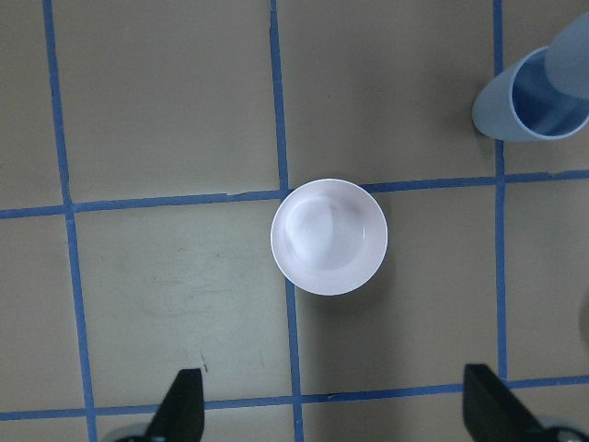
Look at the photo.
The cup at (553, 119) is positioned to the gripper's right.
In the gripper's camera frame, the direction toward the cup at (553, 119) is up.
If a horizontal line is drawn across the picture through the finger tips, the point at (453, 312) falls above it.
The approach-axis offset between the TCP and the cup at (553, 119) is 27 cm.
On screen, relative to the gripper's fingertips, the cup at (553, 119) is higher.
